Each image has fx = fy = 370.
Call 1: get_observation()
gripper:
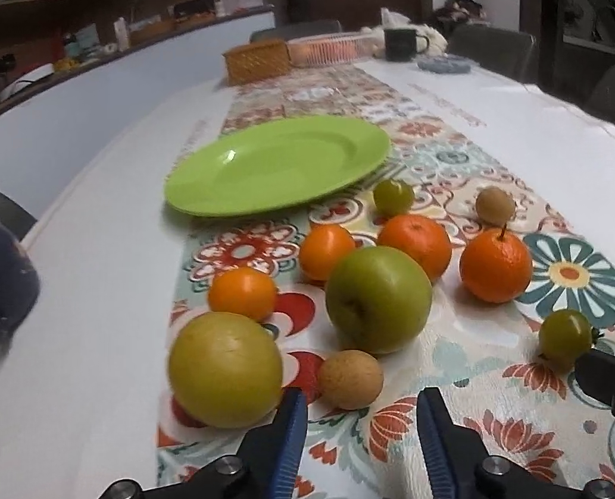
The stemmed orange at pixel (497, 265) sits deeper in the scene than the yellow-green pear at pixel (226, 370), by 1.4 inches.
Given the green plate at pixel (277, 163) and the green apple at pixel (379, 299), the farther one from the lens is the green plate.
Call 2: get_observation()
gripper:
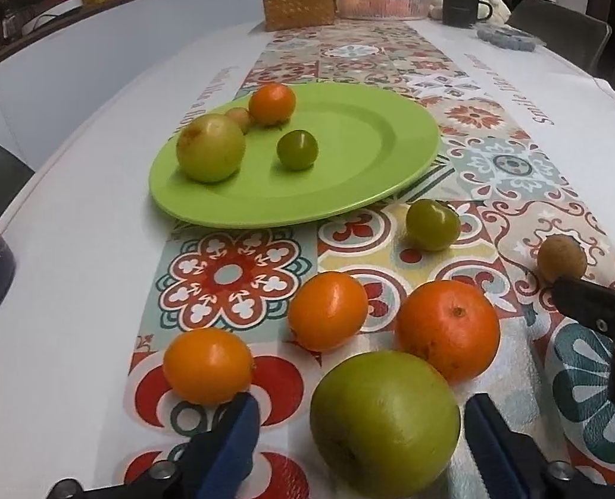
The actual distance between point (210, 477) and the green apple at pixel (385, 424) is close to 1.9 inches.
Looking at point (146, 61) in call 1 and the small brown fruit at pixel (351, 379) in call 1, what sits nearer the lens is the small brown fruit at pixel (351, 379) in call 1.
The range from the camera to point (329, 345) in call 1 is 7.1 inches.
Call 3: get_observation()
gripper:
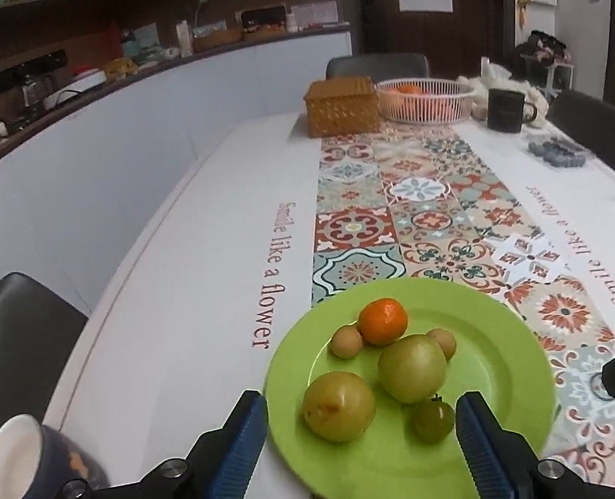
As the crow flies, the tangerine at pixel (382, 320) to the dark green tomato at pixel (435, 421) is 3.6 inches.
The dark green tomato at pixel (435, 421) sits 8.2 inches from the camera.
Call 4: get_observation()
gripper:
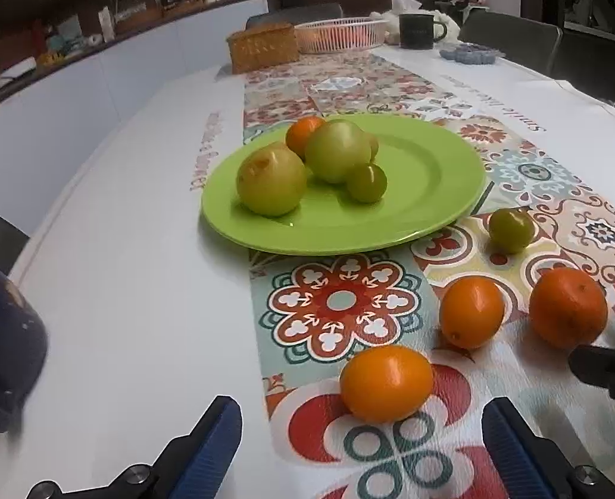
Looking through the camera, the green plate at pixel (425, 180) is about 10.6 inches away.
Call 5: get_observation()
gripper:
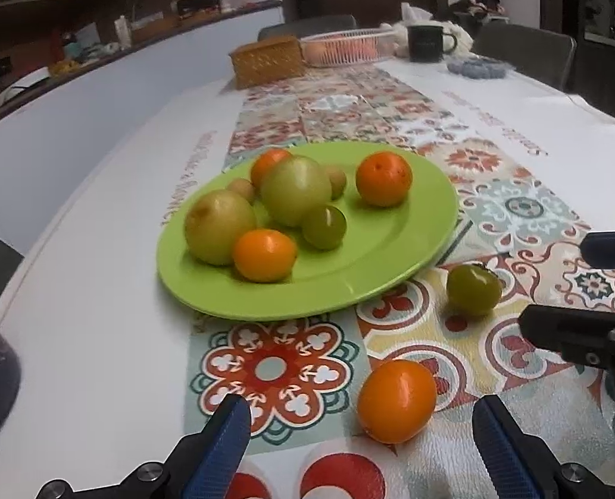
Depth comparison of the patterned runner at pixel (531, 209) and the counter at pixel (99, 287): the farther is the counter.
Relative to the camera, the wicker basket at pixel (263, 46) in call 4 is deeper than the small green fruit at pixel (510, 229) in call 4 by 22.6 inches.
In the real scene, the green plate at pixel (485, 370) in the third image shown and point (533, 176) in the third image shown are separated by 17.0 inches, point to point.
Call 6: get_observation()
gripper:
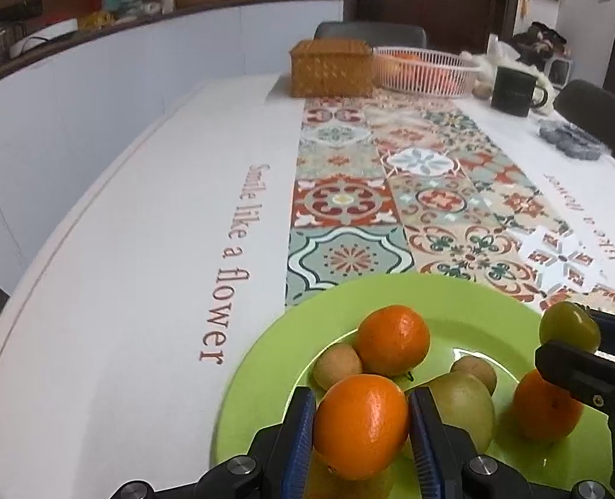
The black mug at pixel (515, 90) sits 23.8 inches from the camera.
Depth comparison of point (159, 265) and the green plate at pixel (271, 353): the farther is point (159, 265).
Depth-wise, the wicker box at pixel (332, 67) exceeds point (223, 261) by 13.3 inches.
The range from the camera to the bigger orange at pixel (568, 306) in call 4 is 5.1 inches.
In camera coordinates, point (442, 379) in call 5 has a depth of 6.1 inches.
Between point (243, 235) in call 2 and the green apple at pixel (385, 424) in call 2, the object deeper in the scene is point (243, 235) in call 2.
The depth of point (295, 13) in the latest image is 57.0 inches.
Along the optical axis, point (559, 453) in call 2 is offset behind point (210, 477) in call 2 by 1.3 inches.
